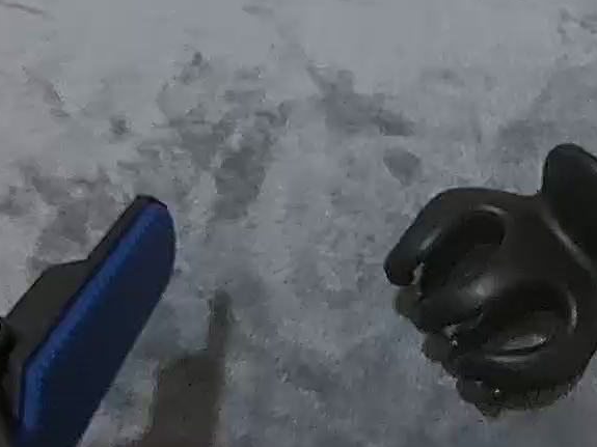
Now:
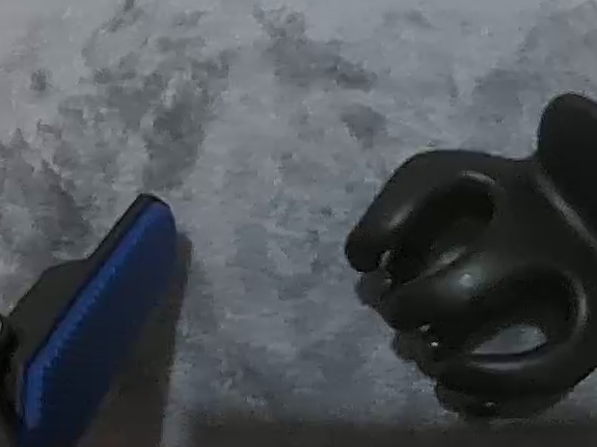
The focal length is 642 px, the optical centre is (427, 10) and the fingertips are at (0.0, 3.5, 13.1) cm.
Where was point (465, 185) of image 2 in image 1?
[483, 216]
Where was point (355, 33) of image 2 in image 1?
[395, 87]
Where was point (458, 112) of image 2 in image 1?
[482, 154]
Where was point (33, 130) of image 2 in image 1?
[114, 167]
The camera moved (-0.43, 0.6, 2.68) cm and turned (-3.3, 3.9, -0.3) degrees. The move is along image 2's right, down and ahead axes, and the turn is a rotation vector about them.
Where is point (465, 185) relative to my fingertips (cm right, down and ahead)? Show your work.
In image 1: (483, 216)
Lens distortion: small
Without the rotation = (483, 216) rotated by (3.3, -3.9, 0.3) degrees = (438, 175)
Disparity in x = 438 - 465 = -27 px
Pixels from centre = 438 - 427 = 11 px
Depth = (focal length * move right - pixels from centre * move ahead) / disparity = (642 * (-0.43) - 11 * 2.68) / (-27) = (-276.06 - 29.48) / (-27) = -305.54 / (-27) = 11.3 cm
Right of the camera = (x - centre x) * depth / focal length = (465 - 427) * 11.3 / 642 = 0.7 cm
Down from the camera = (y - centre y) * depth / focal length = (185 - 10) * 11.3 / 642 = 3.1 cm
Offset = (right, down, depth) - fingertips = (0.7, 3.1, 11.3) - (0.0, 3.5, 13.1) = (0.7, -0.4, -1.8) cm
Between the fingers? yes
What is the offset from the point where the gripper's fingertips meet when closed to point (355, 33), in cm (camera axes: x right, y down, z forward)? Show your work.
In image 1: (395, 87)
Lens distortion: small
Without the rotation = (395, 87) rotated by (3.3, -3.9, 0.3) degrees = (351, 50)
Disparity in y = 50 - 33 = 17 px
Pixels from centre = 50 - 10 = 40 px
Depth = (focal length * move down - pixels from centre * move ahead) / disparity = (642 * 0.6 - 40 * 2.68) / 17 = (385.2 - 107.2) / 17 = 278 / 17 = 16.4 cm
Right of the camera = (x - centre x) * depth / focal length = (355 - 427) * 16.4 / 642 = -1.8 cm
Down from the camera = (y - centre y) * depth / focal length = (33 - 10) * 16.4 / 642 = 0.6 cm
Offset = (right, down, depth) - fingertips = (-1.8, 0.6, 16.4) - (0.0, 3.5, 13.1) = (-1.8, -2.9, 3.3) cm
Between the fingers? no
